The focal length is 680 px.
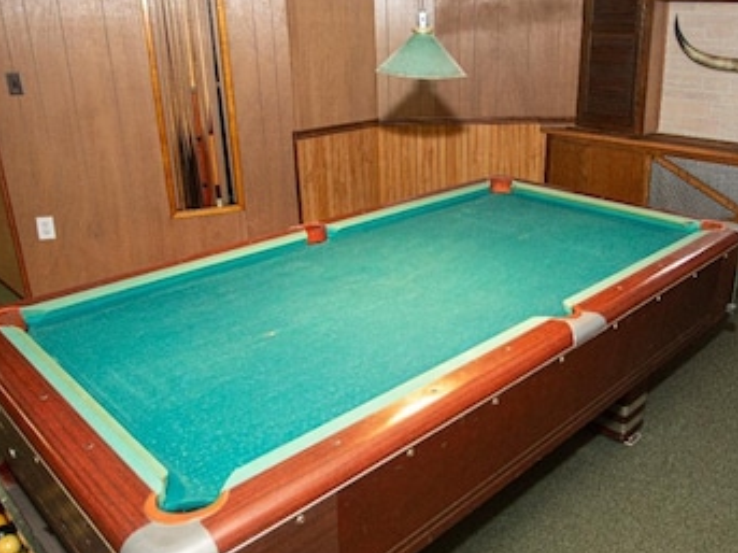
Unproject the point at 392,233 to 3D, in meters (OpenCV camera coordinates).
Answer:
(0.12, -0.20, 3.09)

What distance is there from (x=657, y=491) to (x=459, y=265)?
3.70 feet

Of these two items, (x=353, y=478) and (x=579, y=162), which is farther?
(x=579, y=162)

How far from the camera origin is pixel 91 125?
13.6ft

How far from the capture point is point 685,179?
4.26 m

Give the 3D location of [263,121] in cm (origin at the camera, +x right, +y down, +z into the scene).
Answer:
(-66, -101, 458)

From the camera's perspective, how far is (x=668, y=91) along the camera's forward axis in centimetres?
459

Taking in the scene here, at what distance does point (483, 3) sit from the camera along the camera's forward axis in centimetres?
483

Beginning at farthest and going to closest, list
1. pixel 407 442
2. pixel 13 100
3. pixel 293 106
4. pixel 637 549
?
pixel 293 106, pixel 13 100, pixel 637 549, pixel 407 442

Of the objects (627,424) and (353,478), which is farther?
(627,424)

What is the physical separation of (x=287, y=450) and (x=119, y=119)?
3.21 m

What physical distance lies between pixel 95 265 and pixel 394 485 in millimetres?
3261

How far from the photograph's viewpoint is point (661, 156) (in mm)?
4351

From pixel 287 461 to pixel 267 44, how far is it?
3.53 metres

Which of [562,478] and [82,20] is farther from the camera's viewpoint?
[82,20]

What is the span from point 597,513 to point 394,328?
99 cm

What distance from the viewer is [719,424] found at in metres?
2.72

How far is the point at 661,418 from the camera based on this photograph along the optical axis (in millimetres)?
2802

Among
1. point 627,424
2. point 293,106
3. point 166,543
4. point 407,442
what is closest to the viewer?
point 166,543

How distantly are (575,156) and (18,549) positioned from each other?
4081 mm

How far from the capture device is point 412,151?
17.2 ft

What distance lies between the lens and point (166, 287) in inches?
100

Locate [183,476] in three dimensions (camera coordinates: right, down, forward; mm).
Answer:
(-386, 430, 1552)
